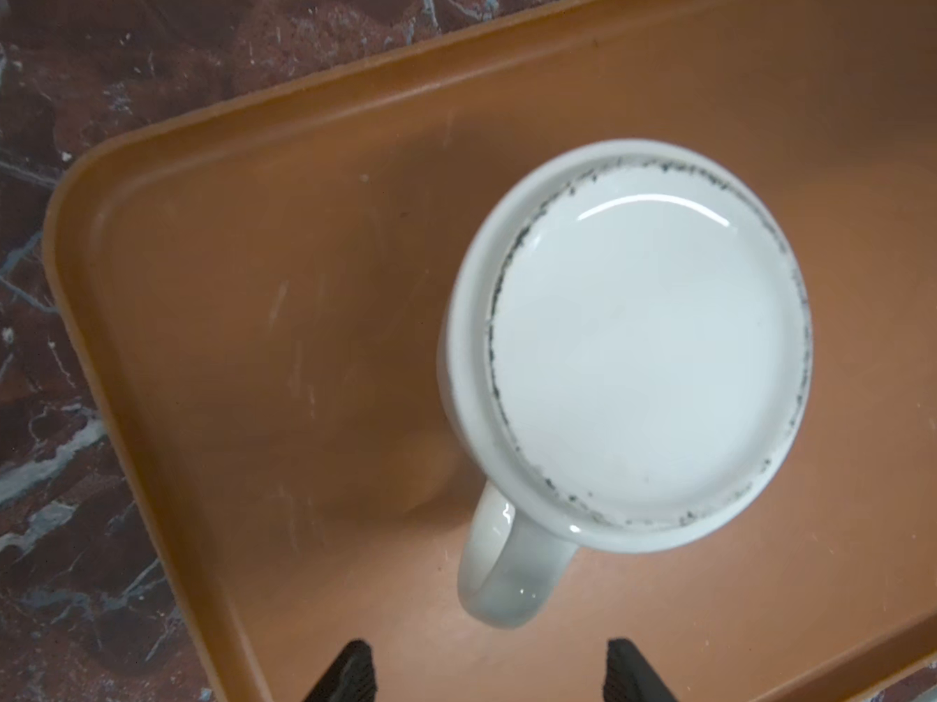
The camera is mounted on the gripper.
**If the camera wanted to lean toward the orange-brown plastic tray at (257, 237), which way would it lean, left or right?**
Left

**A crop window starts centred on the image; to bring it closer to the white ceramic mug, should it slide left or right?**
Right

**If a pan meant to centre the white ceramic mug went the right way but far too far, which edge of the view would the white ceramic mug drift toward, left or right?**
Left

